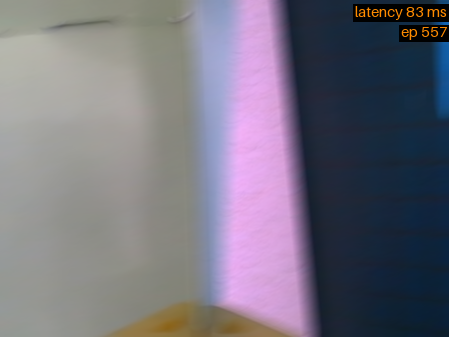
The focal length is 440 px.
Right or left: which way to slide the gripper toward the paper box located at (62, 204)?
left
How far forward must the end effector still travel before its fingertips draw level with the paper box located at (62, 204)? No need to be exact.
5 cm
